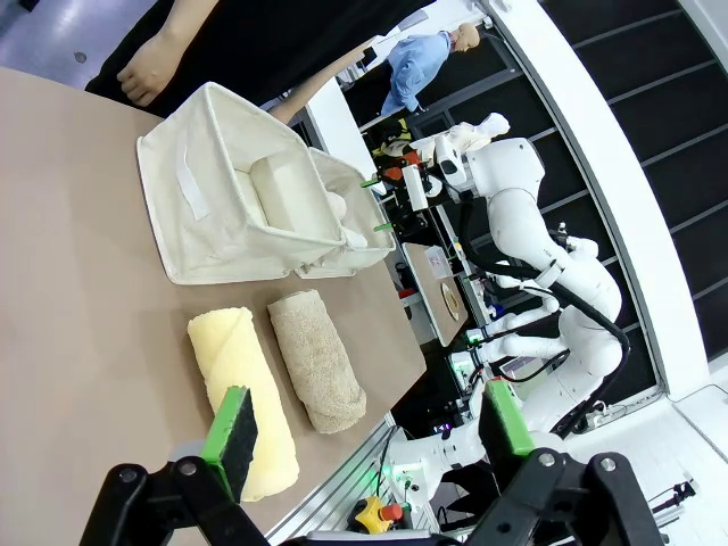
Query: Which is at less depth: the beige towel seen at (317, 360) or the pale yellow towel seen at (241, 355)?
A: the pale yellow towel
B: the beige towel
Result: A
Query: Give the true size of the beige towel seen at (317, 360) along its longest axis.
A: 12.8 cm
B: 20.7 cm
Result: B
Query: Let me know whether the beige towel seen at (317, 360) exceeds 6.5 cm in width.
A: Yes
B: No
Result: A
